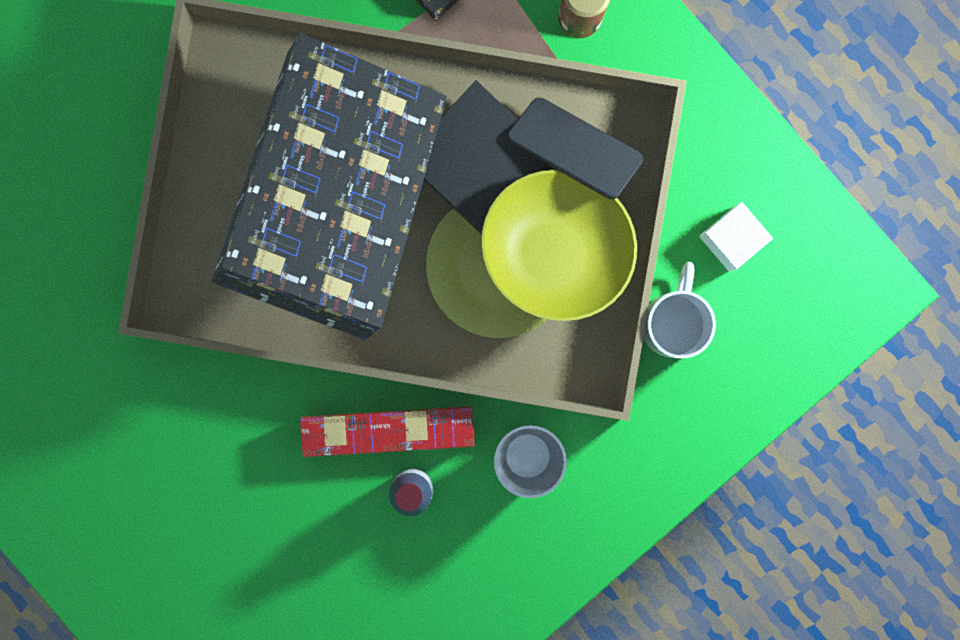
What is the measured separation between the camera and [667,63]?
6.286ft

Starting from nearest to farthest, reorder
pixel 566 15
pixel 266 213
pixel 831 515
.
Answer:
pixel 266 213 → pixel 566 15 → pixel 831 515

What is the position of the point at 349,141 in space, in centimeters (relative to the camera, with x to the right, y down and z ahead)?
(-14.5, -19.9, 176.6)

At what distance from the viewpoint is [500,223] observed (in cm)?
183.7

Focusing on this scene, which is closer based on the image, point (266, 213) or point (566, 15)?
point (266, 213)

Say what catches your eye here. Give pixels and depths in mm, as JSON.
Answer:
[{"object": "phone", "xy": [575, 148], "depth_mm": 1845}, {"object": "bottle", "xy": [411, 492], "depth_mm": 1801}]

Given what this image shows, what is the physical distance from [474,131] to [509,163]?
0.055 meters

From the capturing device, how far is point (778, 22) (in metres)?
2.629

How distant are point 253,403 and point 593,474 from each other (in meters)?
0.418

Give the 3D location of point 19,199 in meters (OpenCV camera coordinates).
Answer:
(-0.556, -0.145, 1.913)

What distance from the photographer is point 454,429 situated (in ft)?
6.127

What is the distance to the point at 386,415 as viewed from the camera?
186.8cm

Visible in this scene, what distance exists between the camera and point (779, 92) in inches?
103.45

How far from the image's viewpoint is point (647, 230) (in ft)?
6.266

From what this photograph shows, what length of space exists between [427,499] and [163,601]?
355 mm

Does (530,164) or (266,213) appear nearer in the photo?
(266,213)

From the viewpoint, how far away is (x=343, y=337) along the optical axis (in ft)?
6.259

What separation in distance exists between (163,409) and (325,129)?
0.411 metres
